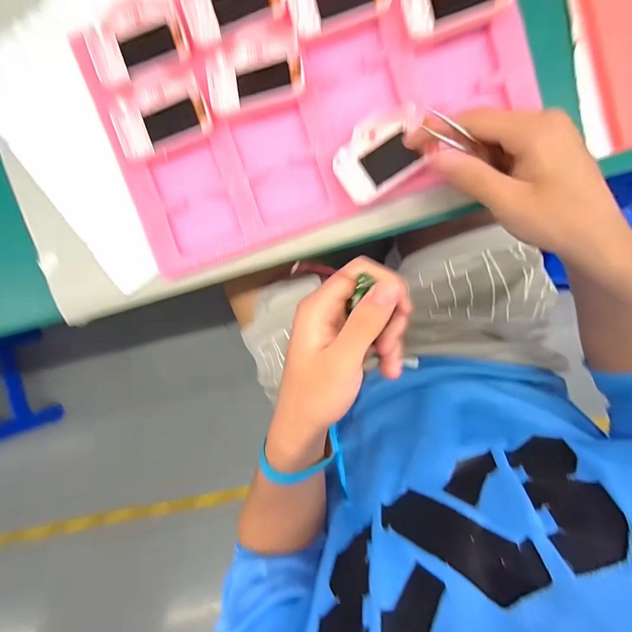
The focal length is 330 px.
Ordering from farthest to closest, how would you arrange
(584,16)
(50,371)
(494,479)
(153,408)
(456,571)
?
(153,408), (50,371), (584,16), (494,479), (456,571)

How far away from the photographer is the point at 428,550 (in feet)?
0.739

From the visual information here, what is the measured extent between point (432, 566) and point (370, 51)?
15.65 inches

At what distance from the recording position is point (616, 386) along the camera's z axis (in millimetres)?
326

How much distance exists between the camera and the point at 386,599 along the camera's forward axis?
8.33 inches

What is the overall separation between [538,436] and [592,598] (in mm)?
126

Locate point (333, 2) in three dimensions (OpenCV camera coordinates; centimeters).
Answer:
(1.5, -26.4, 28.0)

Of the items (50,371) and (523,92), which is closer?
(523,92)

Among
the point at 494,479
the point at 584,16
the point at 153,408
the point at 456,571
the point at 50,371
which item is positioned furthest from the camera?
the point at 153,408

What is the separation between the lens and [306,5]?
27.9 centimetres

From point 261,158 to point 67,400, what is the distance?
1.237 m

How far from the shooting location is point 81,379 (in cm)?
116.1

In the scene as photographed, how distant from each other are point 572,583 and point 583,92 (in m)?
0.369

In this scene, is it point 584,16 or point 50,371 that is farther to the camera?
point 50,371

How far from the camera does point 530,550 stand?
7.54 inches

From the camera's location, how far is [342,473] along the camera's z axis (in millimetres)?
305

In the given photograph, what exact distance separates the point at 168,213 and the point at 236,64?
14.3 centimetres

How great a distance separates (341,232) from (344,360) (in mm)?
150

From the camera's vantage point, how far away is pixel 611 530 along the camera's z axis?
18.5 cm

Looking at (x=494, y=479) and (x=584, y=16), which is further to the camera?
(x=584, y=16)

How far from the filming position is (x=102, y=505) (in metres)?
1.729

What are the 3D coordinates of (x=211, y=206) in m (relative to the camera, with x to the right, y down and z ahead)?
(-0.097, -0.102, 0.311)

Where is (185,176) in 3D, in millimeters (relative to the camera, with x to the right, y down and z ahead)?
(-122, -129, 309)
